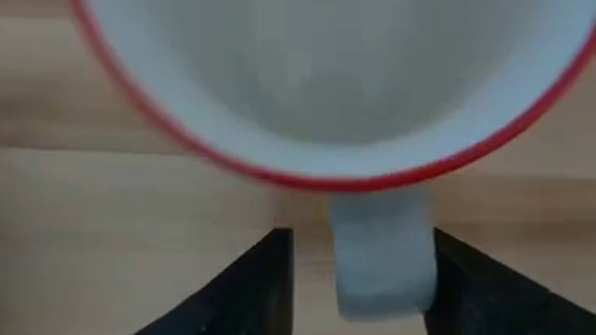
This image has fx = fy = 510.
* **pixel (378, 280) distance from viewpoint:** 93 millimetres
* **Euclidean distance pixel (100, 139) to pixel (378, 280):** 128 millimetres
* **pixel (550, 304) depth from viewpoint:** 69 millimetres
